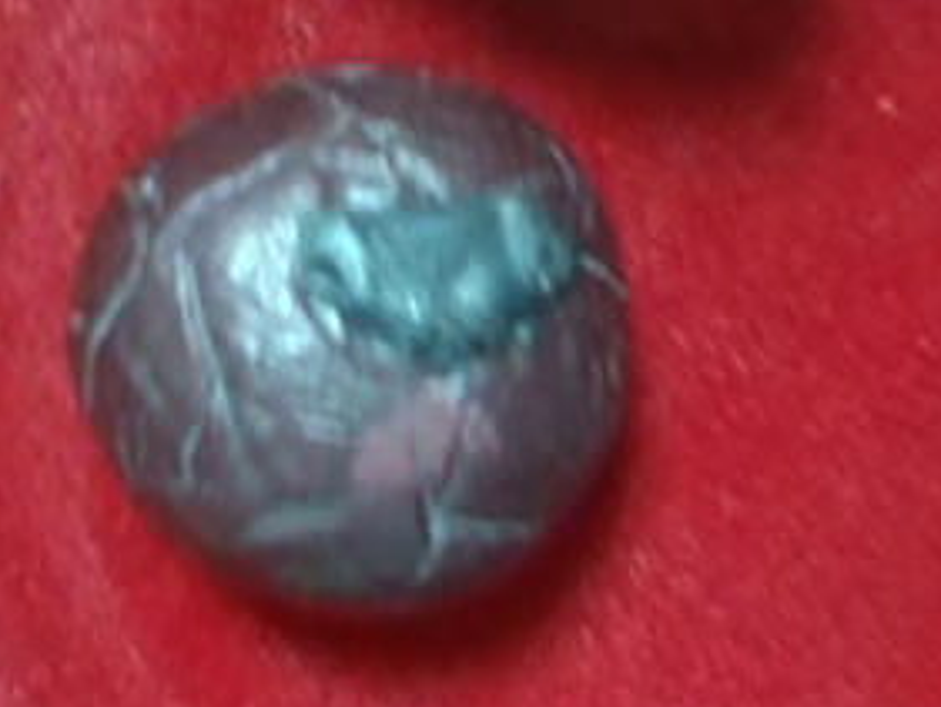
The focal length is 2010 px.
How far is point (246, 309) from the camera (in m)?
0.198
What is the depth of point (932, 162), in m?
0.250
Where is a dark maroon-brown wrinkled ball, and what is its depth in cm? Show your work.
Pixel: (349, 326)
Opposite edges: (71, 338), (627, 338)
Size in the image = 627 − 71 = 556 px
Actual size ≈ 5.8 cm
Distance = focal length × actual size / size in the image = 2010 × 5.8 / 556 = 21.0 cm
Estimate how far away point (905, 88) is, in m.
0.248
